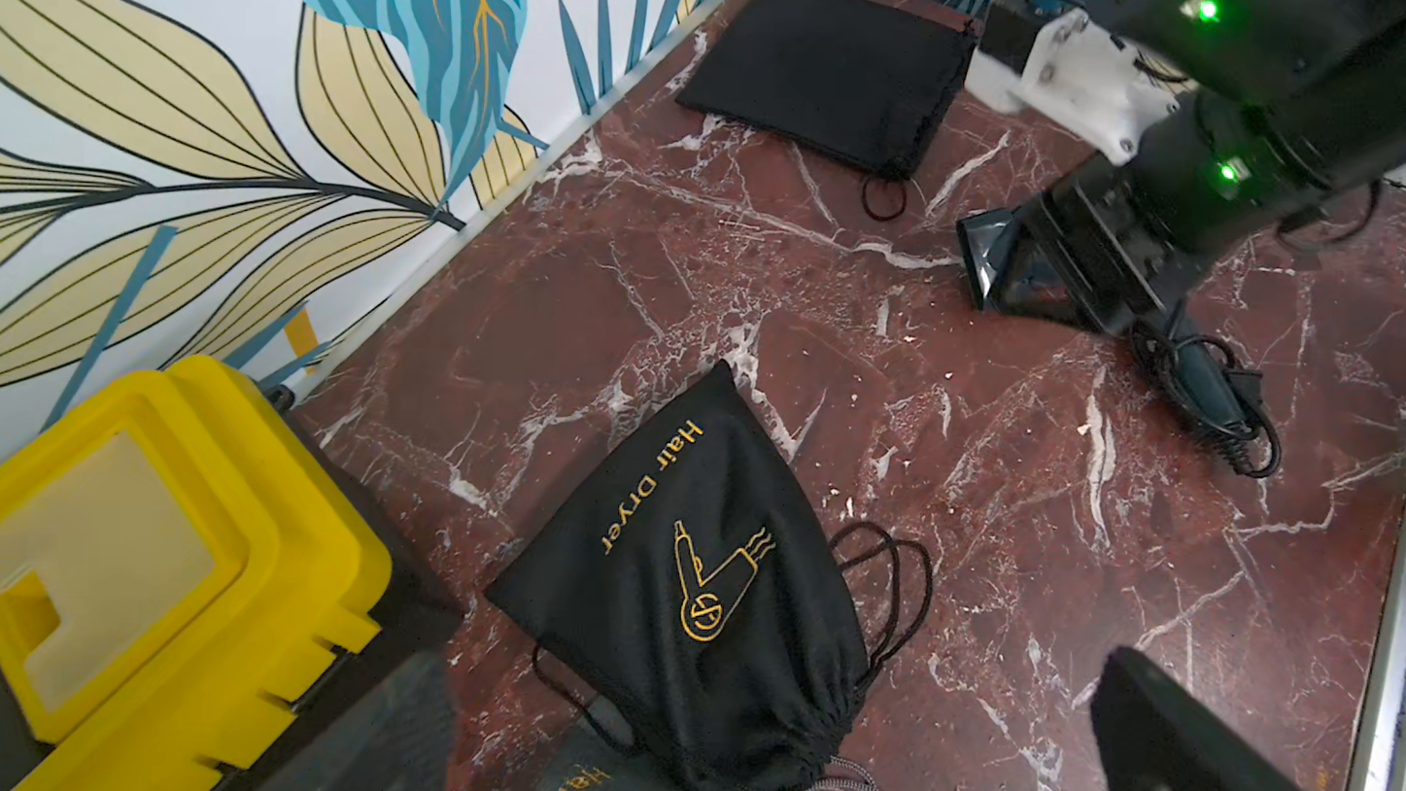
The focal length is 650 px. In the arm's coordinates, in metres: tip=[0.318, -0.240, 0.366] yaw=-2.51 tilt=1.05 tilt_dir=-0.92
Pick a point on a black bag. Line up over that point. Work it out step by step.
Black bag: pixel (700, 595)
Going straight down, the gripper lands at: (786, 739)
Offset right in the picture ≈ -0.050 m
Offset up in the picture ≈ 0.067 m
Picture right, in the arm's axes = (cos(yaw), sin(yaw)) = (cos(-2.51), sin(-2.51)) = (-0.807, -0.590)
Picture up, in the arm's axes = (-sin(yaw), cos(yaw)) = (0.590, -0.807)
Move = offset right × picture right + offset up × picture up = -0.050 × (-0.807, -0.590) + 0.067 × (0.590, -0.807) = (0.080, -0.025) m
Target = tip + move = (0.318, -0.240) + (0.080, -0.025) = (0.398, -0.265) m
Distance to move = √(0.080² + (-0.025)²) = 0.084 m
Lined up before the move (within 0.02 m)? 0.084 ≥ 0.02, so no
